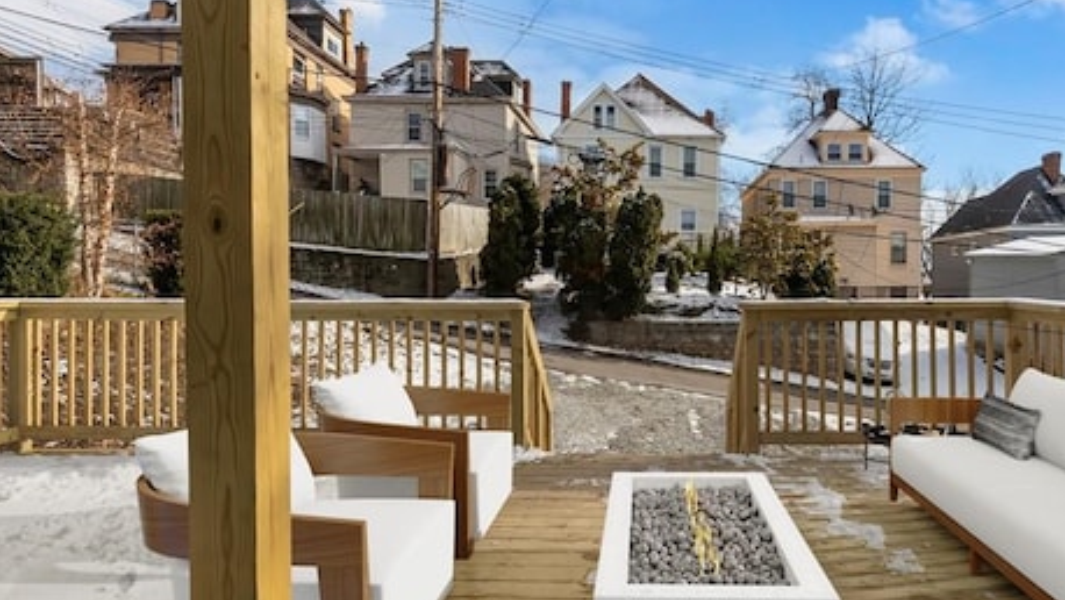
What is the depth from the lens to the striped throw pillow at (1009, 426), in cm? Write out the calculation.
Edges: (974, 414), (1035, 437)
Actual size parallel to the image plane ≈ 30.4 cm
Size in pixels = √((1035 - 974)² + (437 - 414)²) = 65 px
Focal length ≈ 730 px
Distance = focal length × actual size / size in pixels = 730 × 30.4 / 65 = 341.4 cm
